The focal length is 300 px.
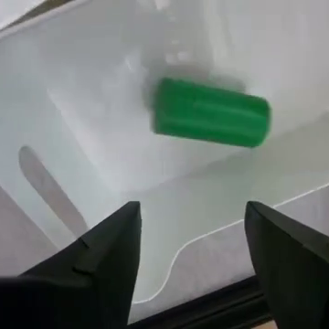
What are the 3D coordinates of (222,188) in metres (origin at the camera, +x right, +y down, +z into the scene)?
(0.039, 0.016, 0.199)

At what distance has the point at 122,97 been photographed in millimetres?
177

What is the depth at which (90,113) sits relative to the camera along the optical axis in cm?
17.8

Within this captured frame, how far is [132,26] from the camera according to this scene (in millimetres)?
157

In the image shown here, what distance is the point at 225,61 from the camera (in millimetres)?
177

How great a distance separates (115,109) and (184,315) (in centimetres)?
23.5

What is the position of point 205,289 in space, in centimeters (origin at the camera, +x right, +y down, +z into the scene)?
(4.1, 12.7, 30.0)

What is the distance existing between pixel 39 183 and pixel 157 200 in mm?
80

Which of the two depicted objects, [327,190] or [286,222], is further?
[327,190]

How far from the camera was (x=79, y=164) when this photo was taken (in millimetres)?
192

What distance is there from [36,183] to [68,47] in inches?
3.59

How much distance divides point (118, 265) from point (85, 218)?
0.144 m

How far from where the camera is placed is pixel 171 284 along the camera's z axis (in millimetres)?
285

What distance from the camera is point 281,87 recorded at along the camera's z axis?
0.193 meters

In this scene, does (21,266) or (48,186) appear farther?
(21,266)

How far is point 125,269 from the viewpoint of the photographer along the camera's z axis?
7.8 centimetres

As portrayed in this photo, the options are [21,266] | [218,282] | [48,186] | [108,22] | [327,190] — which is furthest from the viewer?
[218,282]

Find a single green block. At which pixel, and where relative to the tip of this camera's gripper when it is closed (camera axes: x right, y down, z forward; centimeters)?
(211, 111), offset (1.6, -4.8, 5.6)
